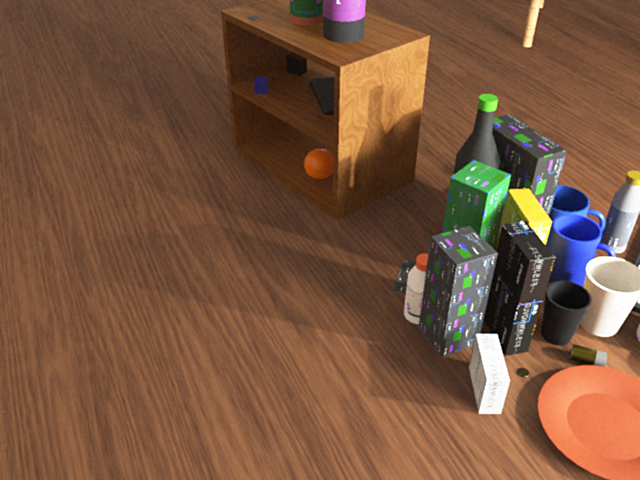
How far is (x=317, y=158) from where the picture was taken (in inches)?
53.96

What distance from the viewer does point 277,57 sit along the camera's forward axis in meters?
1.469

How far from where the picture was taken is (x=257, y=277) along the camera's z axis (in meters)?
1.181

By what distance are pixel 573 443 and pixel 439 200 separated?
1.986ft

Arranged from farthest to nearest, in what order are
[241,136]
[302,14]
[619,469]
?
[241,136]
[302,14]
[619,469]

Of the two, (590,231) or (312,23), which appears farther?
(312,23)

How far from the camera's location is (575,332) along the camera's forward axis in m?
1.075

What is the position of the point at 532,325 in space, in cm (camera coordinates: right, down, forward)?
(32.6, 13.1, 100.2)

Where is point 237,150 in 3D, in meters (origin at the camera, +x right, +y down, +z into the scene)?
(-0.192, -0.208, 1.522)

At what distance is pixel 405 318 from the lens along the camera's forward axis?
110.0 cm

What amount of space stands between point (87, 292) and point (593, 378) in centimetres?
84.5

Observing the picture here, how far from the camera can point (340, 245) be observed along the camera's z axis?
1.253 meters

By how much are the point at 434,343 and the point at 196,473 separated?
414 millimetres

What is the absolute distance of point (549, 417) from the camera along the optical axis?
927 millimetres

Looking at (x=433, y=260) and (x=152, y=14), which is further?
(x=152, y=14)

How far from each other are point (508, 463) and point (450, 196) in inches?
16.69

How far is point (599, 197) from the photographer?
1382 mm
